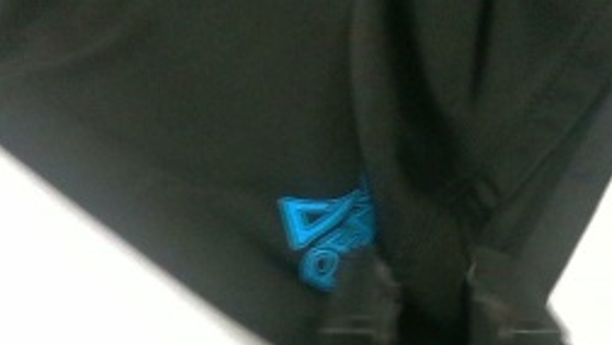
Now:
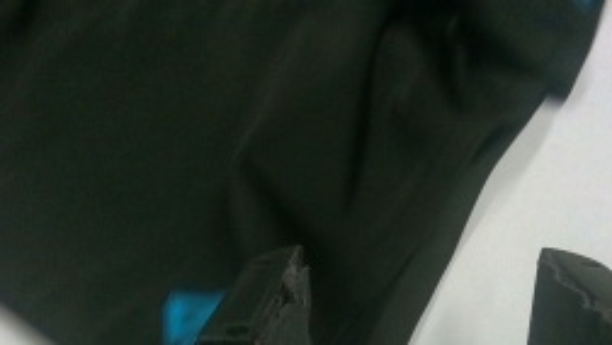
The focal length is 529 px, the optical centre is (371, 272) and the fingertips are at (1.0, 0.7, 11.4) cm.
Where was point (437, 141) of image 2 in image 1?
[583, 21]
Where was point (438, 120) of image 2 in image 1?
out of view
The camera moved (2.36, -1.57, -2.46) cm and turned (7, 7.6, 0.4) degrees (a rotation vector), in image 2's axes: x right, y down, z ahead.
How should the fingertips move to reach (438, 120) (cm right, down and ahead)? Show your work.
In image 1: out of view, so can't triangulate
Estimated depth ≈ 21.1 cm
Right of the camera = (x - centre x) × depth / focal length = (438 - 371) × 21.1 / 529 = 2.7 cm
Down from the camera = (y - centre y) × depth / focal length = (120 - 272) × 21.1 / 529 = -6.1 cm
Offset = (right, down, depth) - fingertips = (2.7, -6.1, 21.1) - (1.0, 0.7, 11.4) = (1.7, -6.8, 9.7) cm
Would the fingertips close on that exact spot? no
